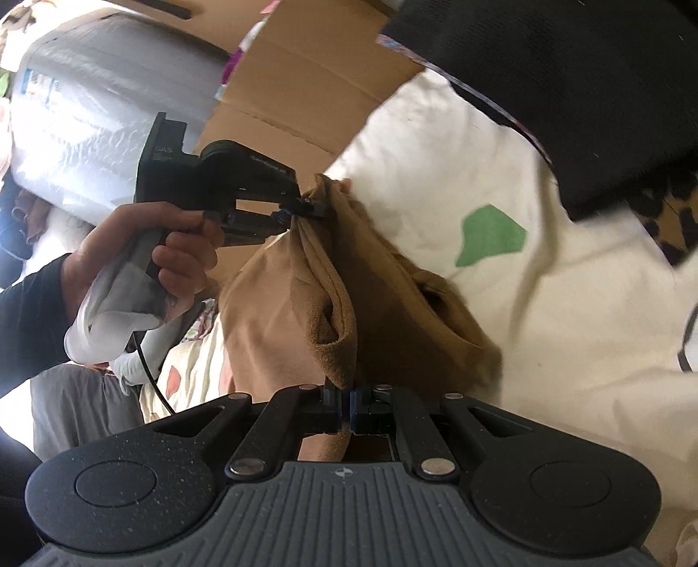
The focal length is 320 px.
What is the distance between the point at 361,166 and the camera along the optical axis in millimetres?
386

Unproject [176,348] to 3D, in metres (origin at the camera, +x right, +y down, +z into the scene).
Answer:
(-0.424, 0.127, 0.735)

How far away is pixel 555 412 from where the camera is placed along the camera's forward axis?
0.387 feet

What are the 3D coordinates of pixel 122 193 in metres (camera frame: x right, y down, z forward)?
(-0.551, -0.254, 0.643)

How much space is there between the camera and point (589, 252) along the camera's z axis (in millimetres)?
129

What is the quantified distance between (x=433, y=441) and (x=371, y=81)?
446 millimetres

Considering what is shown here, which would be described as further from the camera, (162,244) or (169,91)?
(169,91)

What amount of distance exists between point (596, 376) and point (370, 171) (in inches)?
12.54

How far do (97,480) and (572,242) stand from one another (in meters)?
0.204

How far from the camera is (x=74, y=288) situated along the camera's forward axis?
0.195 m

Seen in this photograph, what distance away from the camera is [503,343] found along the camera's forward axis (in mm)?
157

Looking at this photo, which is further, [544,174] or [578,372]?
[544,174]

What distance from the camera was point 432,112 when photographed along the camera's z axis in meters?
0.288

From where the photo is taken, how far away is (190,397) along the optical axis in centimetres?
63.5

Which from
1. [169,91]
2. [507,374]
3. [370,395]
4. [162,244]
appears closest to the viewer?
[370,395]

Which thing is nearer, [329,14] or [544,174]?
[544,174]

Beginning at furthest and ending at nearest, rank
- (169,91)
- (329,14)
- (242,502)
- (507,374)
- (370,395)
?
1. (169,91)
2. (329,14)
3. (507,374)
4. (370,395)
5. (242,502)

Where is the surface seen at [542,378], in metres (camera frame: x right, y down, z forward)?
(0.091, 0.038, 0.130)

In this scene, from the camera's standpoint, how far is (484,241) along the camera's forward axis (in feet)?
0.635

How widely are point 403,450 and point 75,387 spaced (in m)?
1.084

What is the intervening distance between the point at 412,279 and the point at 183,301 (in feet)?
0.596

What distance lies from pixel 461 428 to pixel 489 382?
0.289 ft

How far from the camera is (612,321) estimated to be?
10.9 cm
